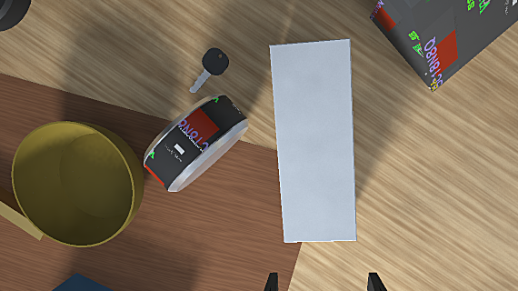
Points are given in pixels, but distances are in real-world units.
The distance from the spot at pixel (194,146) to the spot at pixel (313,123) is 0.086m.
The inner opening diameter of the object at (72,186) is 0.108m.
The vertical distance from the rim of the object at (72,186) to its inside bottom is 0.037m.
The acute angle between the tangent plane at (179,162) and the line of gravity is 84°.
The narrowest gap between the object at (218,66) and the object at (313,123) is 0.046m.
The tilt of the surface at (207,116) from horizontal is 44°.
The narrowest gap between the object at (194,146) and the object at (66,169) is 0.020m.
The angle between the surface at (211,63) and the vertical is 90°.
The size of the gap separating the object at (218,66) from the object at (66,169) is 0.073m.
